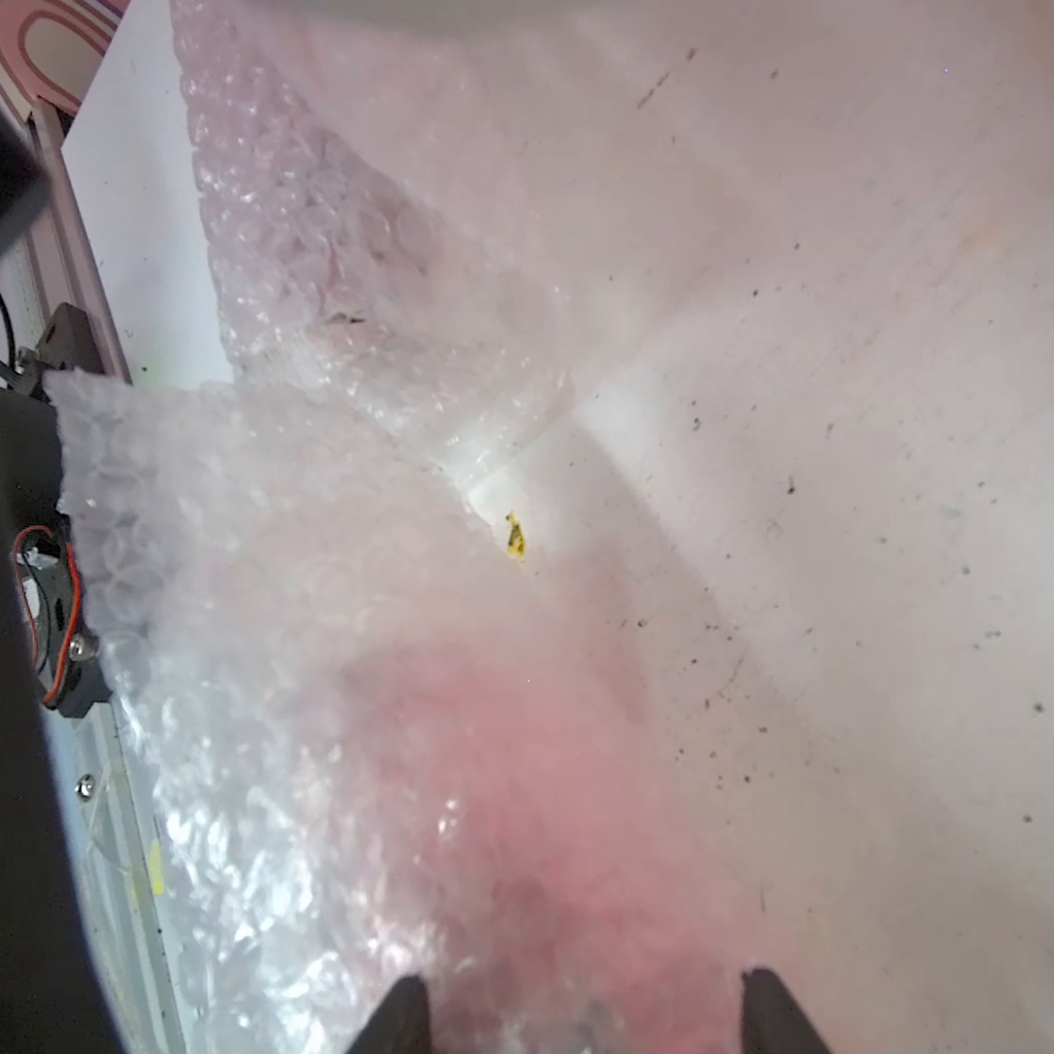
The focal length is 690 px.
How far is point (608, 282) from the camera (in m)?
0.174
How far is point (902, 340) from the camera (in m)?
0.134
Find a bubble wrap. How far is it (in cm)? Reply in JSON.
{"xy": [373, 311], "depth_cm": 15.6}
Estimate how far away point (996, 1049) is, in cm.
11.1
